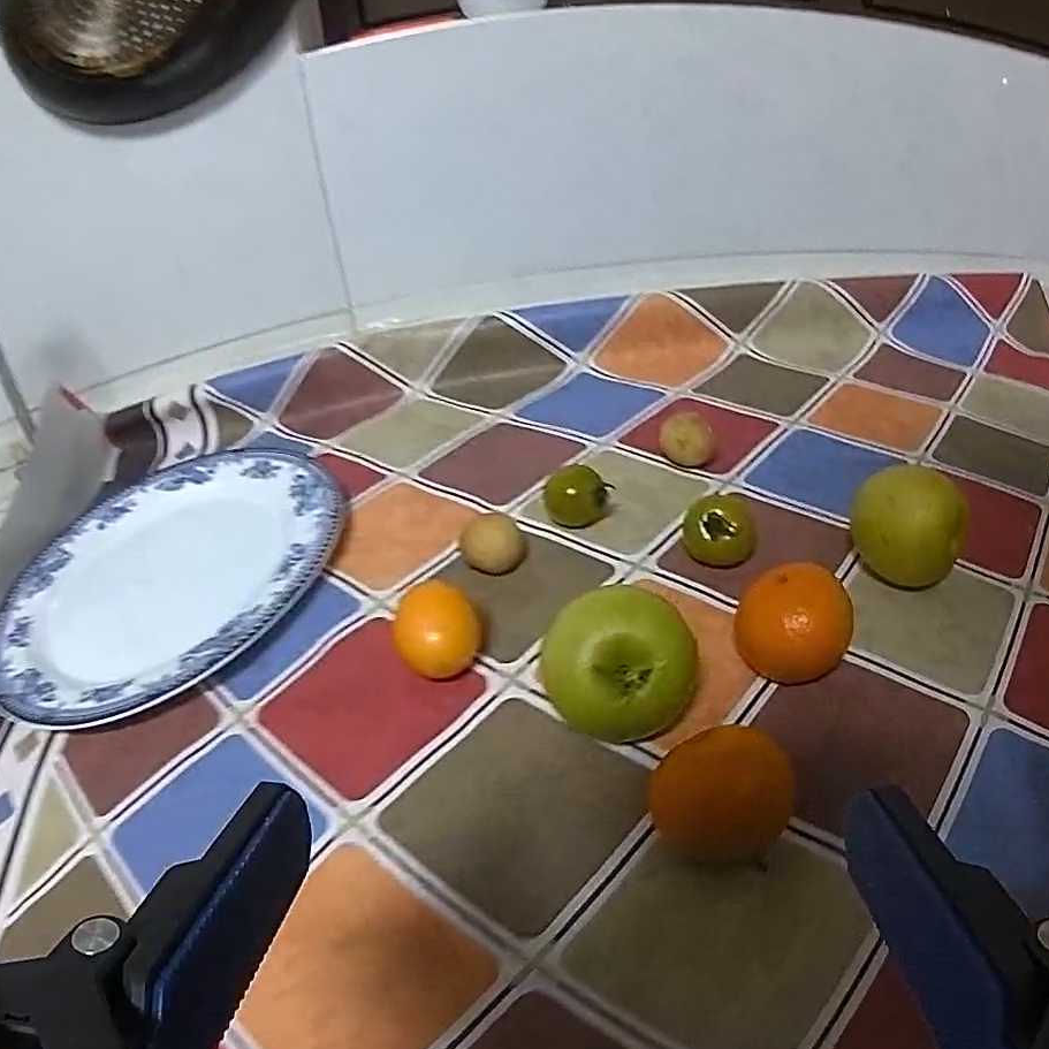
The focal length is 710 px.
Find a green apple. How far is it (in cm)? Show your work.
Pixel: (620, 662)
Opposite edges: (539, 663), (697, 663)
Size in the image = 697 - 539 = 158 px
Real size ≈ 4.8 cm
Depth = focal length · real size / size in the image = 710 · 4.8 / 158 = 21.6 cm
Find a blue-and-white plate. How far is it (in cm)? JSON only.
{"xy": [179, 568], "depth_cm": 32.7}
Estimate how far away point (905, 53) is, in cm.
34.9
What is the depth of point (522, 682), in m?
0.252
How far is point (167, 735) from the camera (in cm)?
24.4
